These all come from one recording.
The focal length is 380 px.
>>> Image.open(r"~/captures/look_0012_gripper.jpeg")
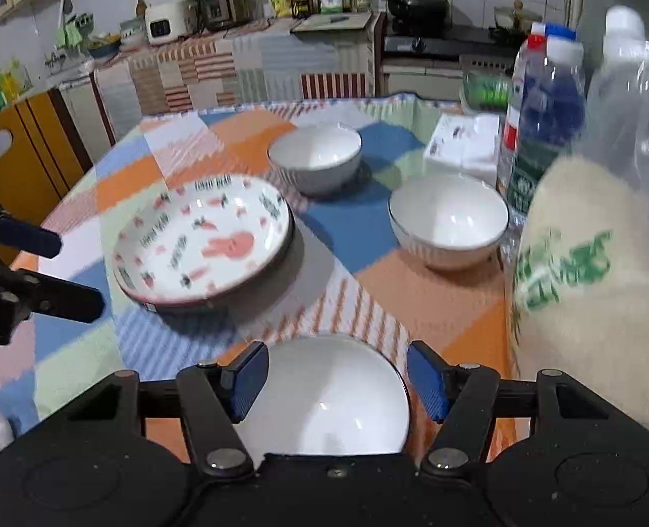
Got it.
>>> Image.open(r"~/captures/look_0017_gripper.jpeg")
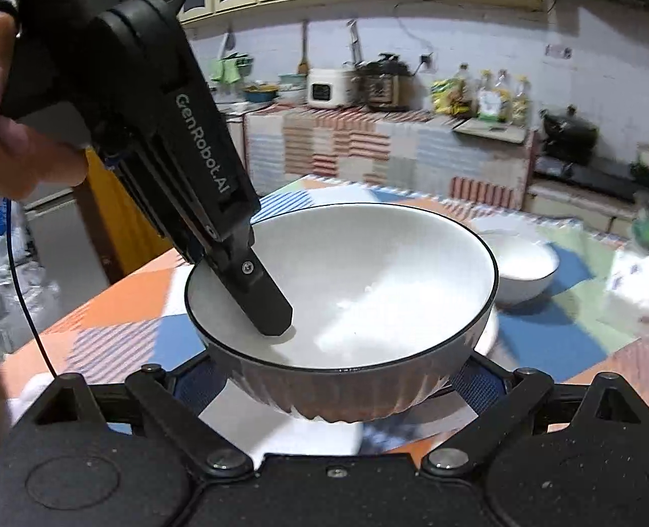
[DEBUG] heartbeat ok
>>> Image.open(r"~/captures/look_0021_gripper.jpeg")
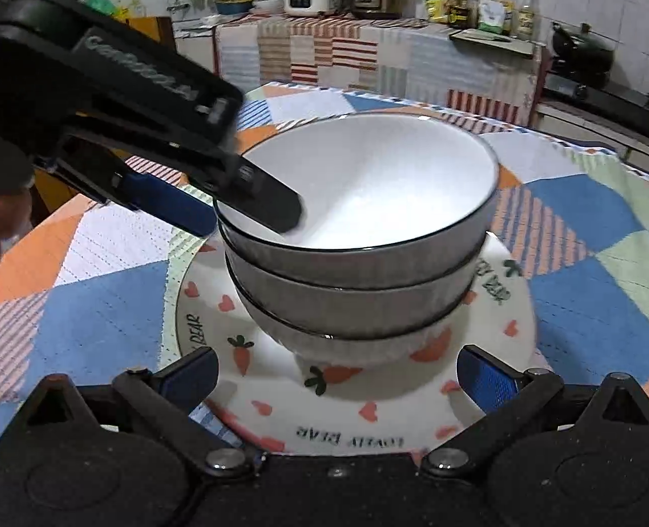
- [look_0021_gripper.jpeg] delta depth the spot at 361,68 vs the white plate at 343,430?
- roughly 1.094 m
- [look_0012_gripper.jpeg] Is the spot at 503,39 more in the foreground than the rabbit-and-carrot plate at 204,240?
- no
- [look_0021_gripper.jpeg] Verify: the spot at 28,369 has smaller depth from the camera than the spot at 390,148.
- no
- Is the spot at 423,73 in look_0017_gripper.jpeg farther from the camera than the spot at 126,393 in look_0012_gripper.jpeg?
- yes
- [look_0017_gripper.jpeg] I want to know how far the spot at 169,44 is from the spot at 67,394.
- roughly 0.099 m
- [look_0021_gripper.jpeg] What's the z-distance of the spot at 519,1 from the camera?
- roughly 1.103 m
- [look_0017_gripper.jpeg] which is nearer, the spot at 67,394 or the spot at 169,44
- the spot at 67,394
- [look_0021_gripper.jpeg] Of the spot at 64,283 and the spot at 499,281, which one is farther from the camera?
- the spot at 64,283
